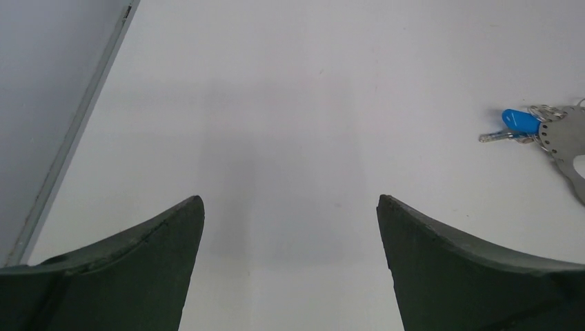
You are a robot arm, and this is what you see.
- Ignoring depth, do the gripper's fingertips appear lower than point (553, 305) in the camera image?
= no
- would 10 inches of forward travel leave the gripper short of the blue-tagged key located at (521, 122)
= no
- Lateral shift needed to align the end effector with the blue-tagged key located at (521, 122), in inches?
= 8 right
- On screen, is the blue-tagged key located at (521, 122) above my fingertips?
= yes
